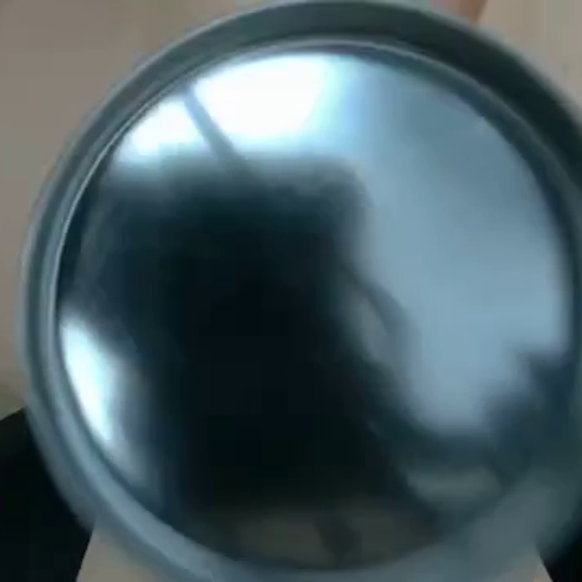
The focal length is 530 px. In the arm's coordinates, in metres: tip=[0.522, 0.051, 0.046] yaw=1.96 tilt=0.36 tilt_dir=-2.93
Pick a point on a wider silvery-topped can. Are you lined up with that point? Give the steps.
Wider silvery-topped can: pixel (332, 316)
Spot straight below the gripper: (310, 384)
Offset right in the picture ≈ -0.004 m
Offset up in the picture ≈ 0.016 m
Picture right, in the arm's axes = (cos(yaw), sin(yaw)) = (cos(1.96), sin(1.96)) = (-0.379, 0.925)
Picture up, in the arm's axes = (-sin(yaw), cos(yaw)) = (-0.925, -0.379)
Move = offset right × picture right + offset up × picture up = -0.004 × (-0.379, 0.925) + 0.016 × (-0.925, -0.379) = (-0.013, -0.010) m
New position = tip + move = (0.522, 0.051) + (-0.013, -0.010) = (0.509, 0.041) m
Length of the move = √((-0.013)² + (-0.010)²) = 0.016 m
Lined up (within 0.02 m)? 0.016 < 0.02, so yes
